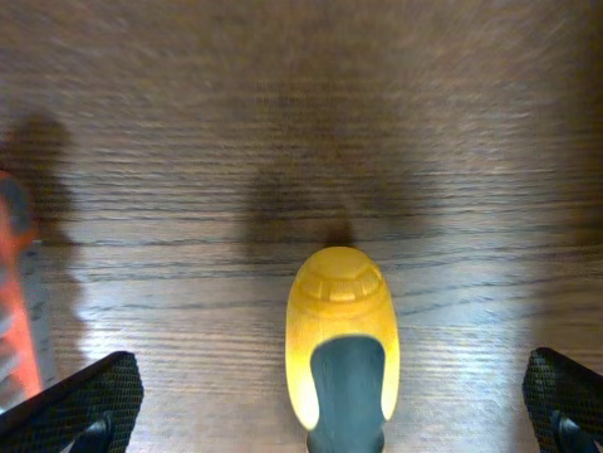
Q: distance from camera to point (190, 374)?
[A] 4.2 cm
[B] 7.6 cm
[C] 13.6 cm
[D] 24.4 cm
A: [C] 13.6 cm
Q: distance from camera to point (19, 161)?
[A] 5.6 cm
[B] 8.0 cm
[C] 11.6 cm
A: [C] 11.6 cm
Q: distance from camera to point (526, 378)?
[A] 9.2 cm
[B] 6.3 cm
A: [A] 9.2 cm
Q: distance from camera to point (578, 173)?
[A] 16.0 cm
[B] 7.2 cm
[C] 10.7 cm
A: [C] 10.7 cm
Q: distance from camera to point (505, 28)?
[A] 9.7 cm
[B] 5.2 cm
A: [A] 9.7 cm
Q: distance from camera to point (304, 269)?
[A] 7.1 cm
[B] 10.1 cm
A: [B] 10.1 cm
